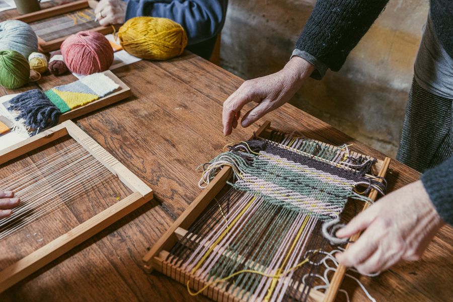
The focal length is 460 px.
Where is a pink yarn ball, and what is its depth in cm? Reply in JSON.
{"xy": [87, 53], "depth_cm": 99.7}
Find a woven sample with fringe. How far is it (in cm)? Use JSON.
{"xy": [58, 101], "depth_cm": 91.6}
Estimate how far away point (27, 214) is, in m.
0.729
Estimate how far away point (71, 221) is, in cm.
72.0
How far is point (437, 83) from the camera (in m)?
0.858
